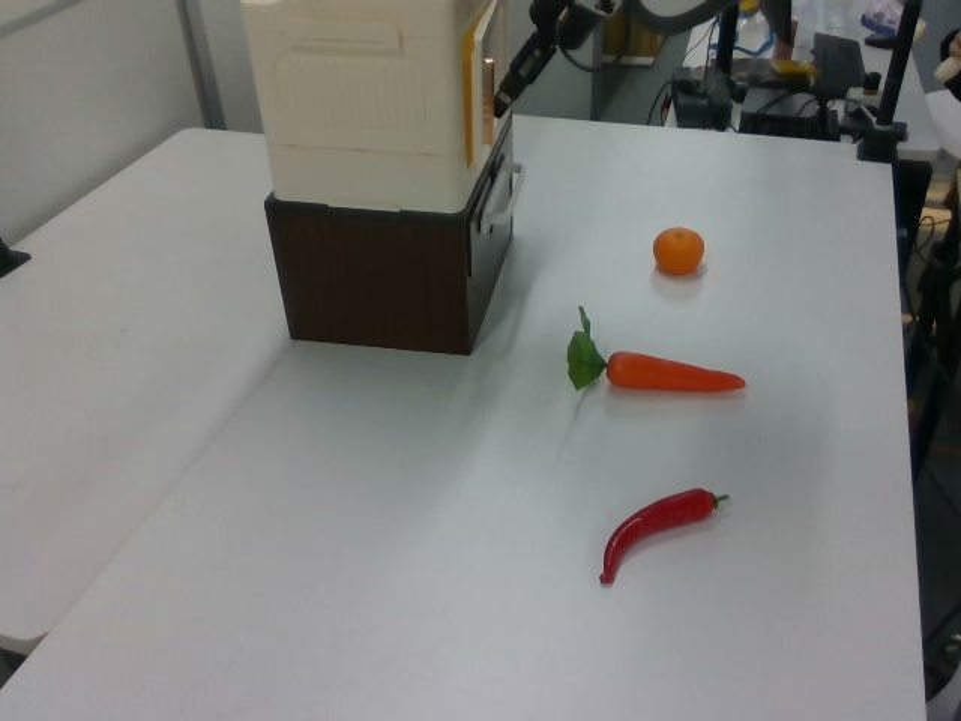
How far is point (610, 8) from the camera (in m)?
0.991
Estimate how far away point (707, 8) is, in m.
0.866
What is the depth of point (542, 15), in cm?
102.2
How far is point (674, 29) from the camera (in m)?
0.891
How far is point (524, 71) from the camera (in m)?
1.039
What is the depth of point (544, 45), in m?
1.037
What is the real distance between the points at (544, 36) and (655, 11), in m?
0.183
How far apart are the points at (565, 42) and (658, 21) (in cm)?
16.7
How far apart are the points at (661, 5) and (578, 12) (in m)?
0.158
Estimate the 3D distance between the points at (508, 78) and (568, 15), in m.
0.099
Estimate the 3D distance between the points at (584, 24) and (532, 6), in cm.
6.6
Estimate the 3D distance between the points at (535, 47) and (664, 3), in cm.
20.7
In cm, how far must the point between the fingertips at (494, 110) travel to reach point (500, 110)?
1.8
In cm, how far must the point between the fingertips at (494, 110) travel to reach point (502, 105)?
2.2
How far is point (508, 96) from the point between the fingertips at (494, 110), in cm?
3.5
